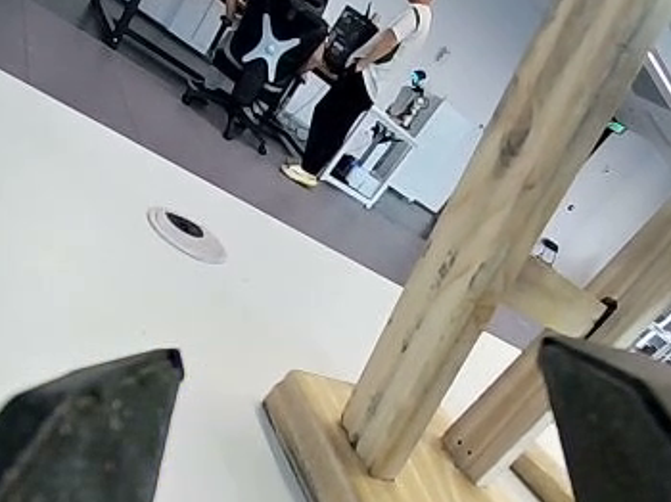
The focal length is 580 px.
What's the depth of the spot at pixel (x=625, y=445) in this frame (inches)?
2.7 inches.

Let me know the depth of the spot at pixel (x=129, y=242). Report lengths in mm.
368 millimeters.

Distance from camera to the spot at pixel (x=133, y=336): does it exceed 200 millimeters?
Yes.

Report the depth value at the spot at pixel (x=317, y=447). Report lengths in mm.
255 millimeters.

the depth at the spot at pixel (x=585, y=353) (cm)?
8.3 centimeters.

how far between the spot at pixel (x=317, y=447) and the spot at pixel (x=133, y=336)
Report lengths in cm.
10.8 centimeters.

